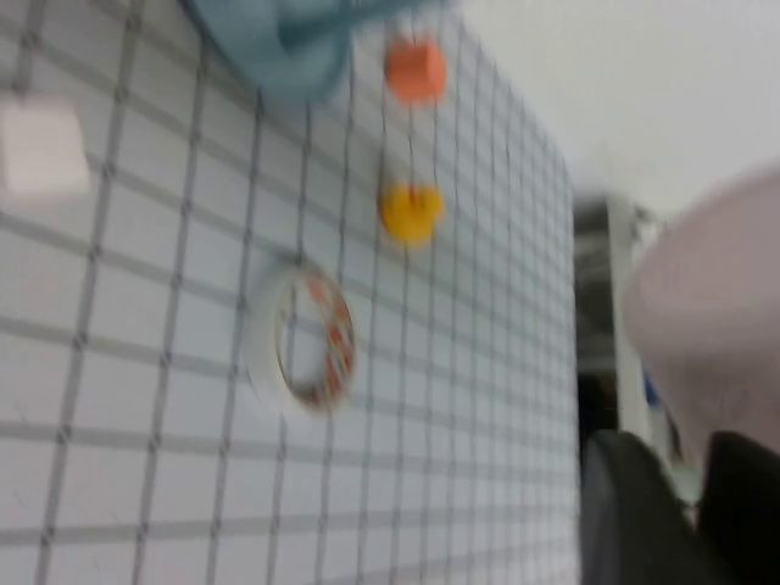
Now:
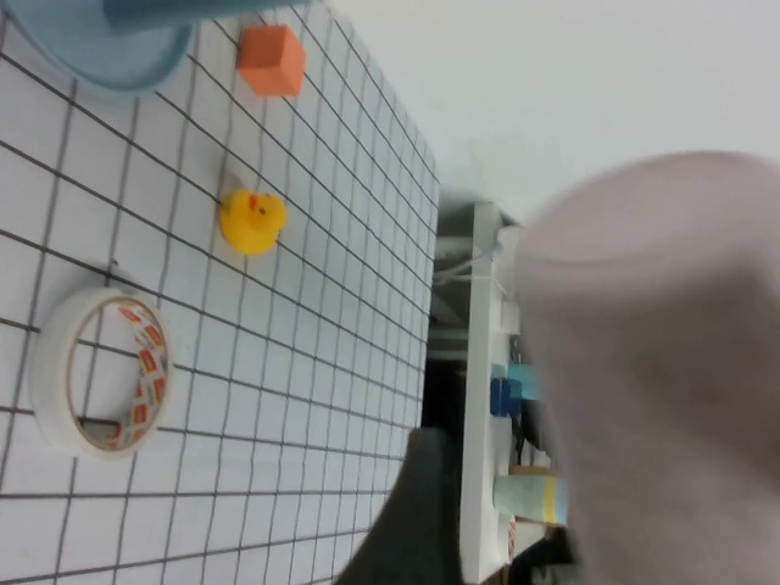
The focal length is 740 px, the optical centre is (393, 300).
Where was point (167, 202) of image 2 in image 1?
[338, 199]
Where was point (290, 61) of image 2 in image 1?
[431, 67]
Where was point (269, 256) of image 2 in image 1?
[426, 249]
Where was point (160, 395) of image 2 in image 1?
[348, 363]
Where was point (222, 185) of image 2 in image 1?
[382, 184]
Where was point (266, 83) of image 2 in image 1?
[411, 90]
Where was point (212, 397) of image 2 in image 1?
[389, 371]
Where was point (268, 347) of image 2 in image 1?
[432, 331]
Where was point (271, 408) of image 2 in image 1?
[438, 389]
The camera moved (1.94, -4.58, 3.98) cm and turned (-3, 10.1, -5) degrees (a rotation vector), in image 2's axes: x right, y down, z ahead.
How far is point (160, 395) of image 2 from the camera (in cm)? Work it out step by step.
In image 1: (348, 363)
Lens distortion: small
With the camera's turn undone = (348, 363) rotated by (3, -10.1, 5) degrees = (211, 315)
Parallax in y = 315 − 395 = -80 px
Pixels from centre = 315 − 300 = 15 px
Depth = (focal length × move down − pixels from centre × move ahead) ÷ parallax = (740 × (-4.58) − 15 × 3.98) ÷ (-80) = (-3389.2 − 59.7) ÷ (-80) = -3448.9 ÷ (-80) = 43.1 cm
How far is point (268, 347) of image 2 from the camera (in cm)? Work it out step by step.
In image 1: (432, 331)
Lens distortion: small
With the camera's turn undone = (432, 331) rotated by (3, -10.1, 5) degrees = (300, 290)
Parallax in y = 290 − 347 = -57 px
Pixels from centre = 290 − 300 = -10 px
Depth = (focal length × move down − pixels from centre × move ahead) ÷ parallax = (740 × (-4.58) − (-10) × 3.98) ÷ (-57) = (-3389.2 − (-39.8)) ÷ (-57) = -3349.4 ÷ (-57) = 58.8 cm
